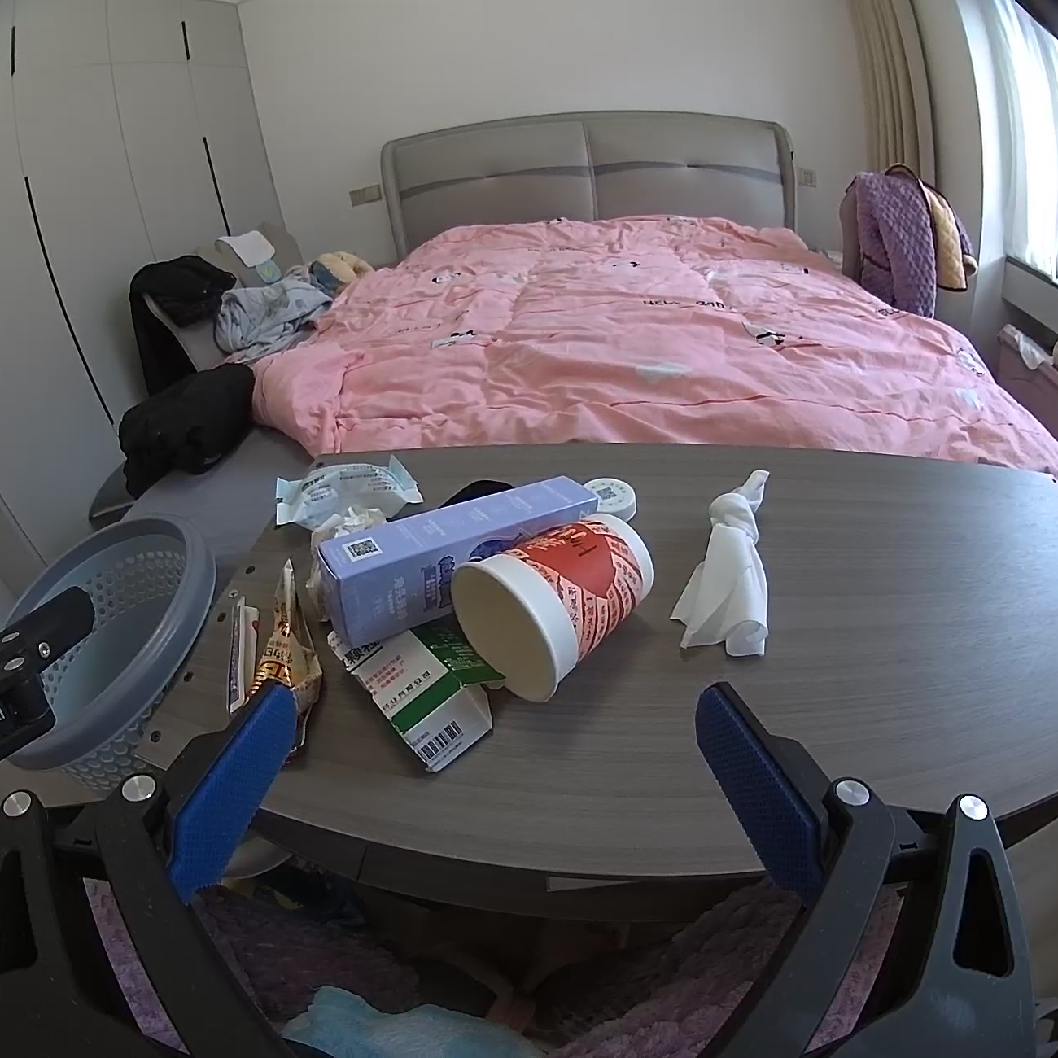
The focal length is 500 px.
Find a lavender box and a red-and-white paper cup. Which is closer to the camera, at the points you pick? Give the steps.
Lavender box: pixel (385, 578), depth ≈ 21.7 cm
Red-and-white paper cup: pixel (535, 608), depth ≈ 19.3 cm
Comparison: 19.3 < 21.7
Closer to the camera: red-and-white paper cup
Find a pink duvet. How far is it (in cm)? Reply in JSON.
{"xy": [639, 328], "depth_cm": 79.3}
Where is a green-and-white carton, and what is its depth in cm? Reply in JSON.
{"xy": [426, 677], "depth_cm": 21.9}
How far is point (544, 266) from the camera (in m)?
1.405
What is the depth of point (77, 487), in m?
1.173
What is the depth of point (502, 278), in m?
1.262
